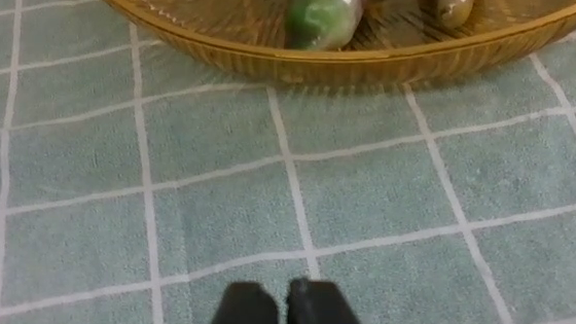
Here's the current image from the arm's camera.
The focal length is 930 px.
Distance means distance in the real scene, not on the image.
(1) I'd like to know the distance between the spot at pixel x=208, y=312 and the spot at pixel x=250, y=240. Roughly is fine.
Solution: 3 cm
(2) Is the spot at pixel x=55, y=129 less than 20 cm away from where the picture was taken? (Y/N)
Solution: N
(3) Estimate the distance between the camera and the spot at pixel x=541, y=142. Roughly is fine.
Solution: 31 cm
(4) What's the distance to the spot at pixel x=157, y=178 from the camera position? Roughly is fine.
Solution: 31 cm
